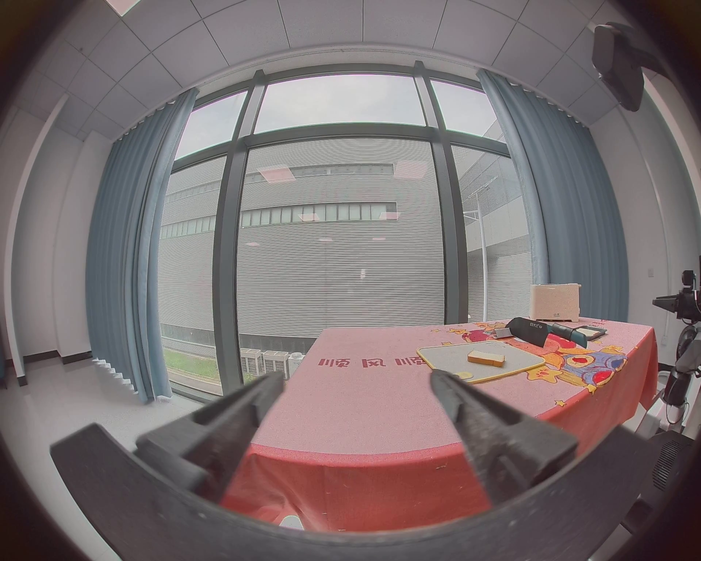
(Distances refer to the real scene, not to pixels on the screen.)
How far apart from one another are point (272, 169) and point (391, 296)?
1.203m

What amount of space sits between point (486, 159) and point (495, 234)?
57.0cm

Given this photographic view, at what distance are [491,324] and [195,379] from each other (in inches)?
79.22

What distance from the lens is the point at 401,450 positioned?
153 millimetres

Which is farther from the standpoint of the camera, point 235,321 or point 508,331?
point 235,321

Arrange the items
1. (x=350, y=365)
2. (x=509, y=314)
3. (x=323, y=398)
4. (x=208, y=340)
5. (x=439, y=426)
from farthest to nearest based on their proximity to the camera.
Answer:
(x=208, y=340) > (x=509, y=314) > (x=350, y=365) > (x=323, y=398) > (x=439, y=426)

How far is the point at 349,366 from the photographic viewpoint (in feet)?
1.254

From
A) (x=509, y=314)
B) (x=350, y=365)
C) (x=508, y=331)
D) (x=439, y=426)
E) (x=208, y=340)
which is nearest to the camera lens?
(x=439, y=426)

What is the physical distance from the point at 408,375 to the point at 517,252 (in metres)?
1.296

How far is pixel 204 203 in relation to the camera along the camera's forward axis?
117.2cm

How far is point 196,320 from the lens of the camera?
1.167m

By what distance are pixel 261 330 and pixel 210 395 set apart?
29.89 inches

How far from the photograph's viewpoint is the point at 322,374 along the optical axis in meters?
0.342

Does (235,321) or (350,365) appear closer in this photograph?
(350,365)

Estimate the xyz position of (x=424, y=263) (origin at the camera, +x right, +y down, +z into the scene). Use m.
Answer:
(0.471, -0.111, 1.161)

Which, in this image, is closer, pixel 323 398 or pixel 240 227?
pixel 323 398

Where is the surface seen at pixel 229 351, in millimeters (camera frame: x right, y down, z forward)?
(-796, 468, 1079)

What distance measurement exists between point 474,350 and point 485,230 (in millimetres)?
973

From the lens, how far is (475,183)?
104.1cm

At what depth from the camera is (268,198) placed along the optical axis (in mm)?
1194

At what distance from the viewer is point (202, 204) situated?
3.846ft

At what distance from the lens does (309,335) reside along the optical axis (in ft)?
3.876

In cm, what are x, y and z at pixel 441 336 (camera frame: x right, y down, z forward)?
(29.0, 18.0, 56.1)
